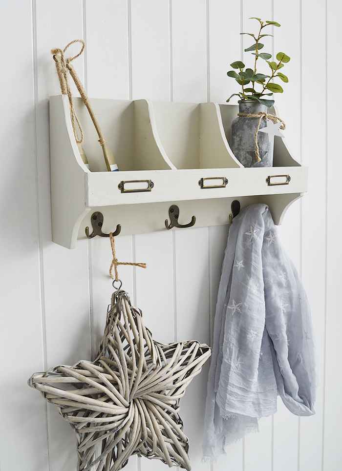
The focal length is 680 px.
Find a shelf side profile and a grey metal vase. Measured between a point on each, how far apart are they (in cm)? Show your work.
Shelf side profile: at (66, 175), depth ≈ 115.2 cm
Grey metal vase: at (248, 136), depth ≈ 131.6 cm
Difference in the image plane ≈ 34.3 cm
Depth difference = 131.6 - 115.2 = 16.4 cm
Straight-line distance = √(difference in the image plane² + depth difference²) = √(34.3² + 16.4²) = 38.0 cm
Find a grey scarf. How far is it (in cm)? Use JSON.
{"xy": [257, 335], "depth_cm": 135.3}
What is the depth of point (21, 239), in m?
1.20
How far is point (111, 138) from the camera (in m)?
1.26
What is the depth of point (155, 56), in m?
1.30
